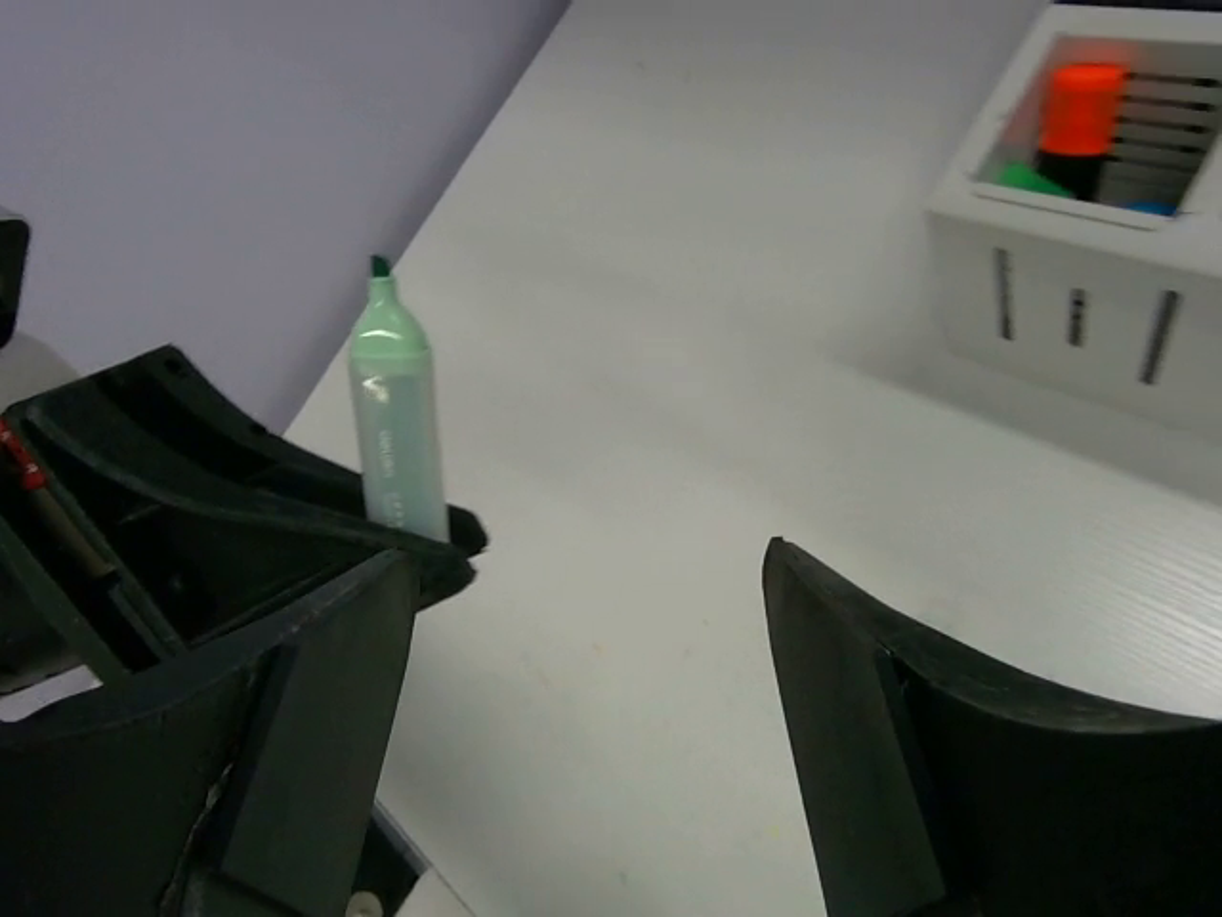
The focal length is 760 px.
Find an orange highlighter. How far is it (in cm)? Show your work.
Location: (1089, 90)
Endpoints: (1043, 120), (1112, 135)
Span in the image = √((1112 − 1043)² + (135 − 120)²) = 71 px
True span ≈ 2.8 cm
Distance from the camera = focal length × true span ÷ span in the image = 760 × 2.8 ÷ 71 = 30.0 cm
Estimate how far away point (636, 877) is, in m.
0.391
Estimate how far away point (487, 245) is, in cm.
62.7
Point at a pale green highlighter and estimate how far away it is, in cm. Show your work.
Location: (388, 352)
Endpoints: (354, 403), (434, 396)
Span in the image = √((434 − 354)² + (403 − 396)²) = 80 px
True span ≈ 2.1 cm
Distance from the camera = focal length × true span ÷ span in the image = 760 × 2.1 ÷ 80 = 19.9 cm
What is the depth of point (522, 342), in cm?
56.8
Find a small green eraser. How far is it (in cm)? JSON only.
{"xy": [1020, 176], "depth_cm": 31.1}
